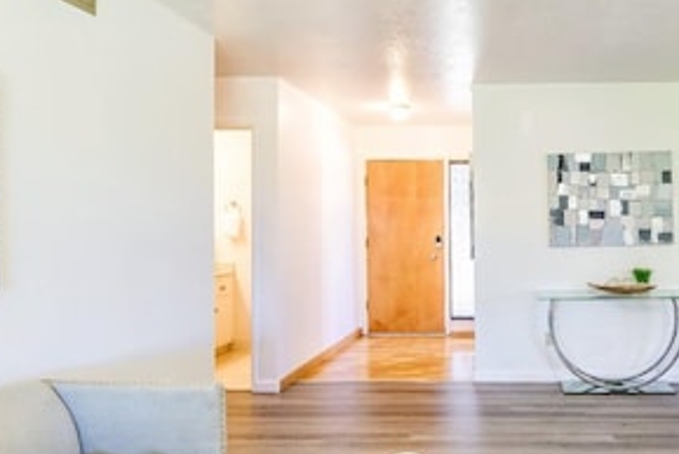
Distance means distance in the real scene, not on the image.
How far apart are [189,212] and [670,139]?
11.6 feet

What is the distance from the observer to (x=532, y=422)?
3773 millimetres

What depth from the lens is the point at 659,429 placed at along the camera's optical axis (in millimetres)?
3422

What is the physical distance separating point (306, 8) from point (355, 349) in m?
4.11

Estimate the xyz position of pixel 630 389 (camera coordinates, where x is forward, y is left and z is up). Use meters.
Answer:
(4.25, -2.21, -1.24)

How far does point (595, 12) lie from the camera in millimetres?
2967

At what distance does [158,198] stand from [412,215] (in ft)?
13.5

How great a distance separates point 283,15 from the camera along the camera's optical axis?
11.0ft

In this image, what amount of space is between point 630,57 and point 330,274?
141 inches

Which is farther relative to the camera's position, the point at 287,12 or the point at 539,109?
the point at 539,109

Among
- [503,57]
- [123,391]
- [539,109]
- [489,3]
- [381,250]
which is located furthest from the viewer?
[381,250]

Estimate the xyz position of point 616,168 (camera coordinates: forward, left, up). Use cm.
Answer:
(446, -221, 47)

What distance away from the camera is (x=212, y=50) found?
12.7ft

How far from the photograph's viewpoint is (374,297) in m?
7.22

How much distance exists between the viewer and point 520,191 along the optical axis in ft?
15.4

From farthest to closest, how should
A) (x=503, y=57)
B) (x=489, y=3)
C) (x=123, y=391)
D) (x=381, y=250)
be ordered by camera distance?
(x=381, y=250)
(x=503, y=57)
(x=489, y=3)
(x=123, y=391)

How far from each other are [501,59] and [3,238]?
2.92 m

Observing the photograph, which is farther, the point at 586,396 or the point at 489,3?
the point at 586,396

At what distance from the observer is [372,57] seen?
411 cm

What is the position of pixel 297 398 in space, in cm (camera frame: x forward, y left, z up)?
(477, 25, -128)

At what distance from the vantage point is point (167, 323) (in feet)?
11.2

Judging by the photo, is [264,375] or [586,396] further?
[264,375]

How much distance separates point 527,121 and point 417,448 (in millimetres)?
2639
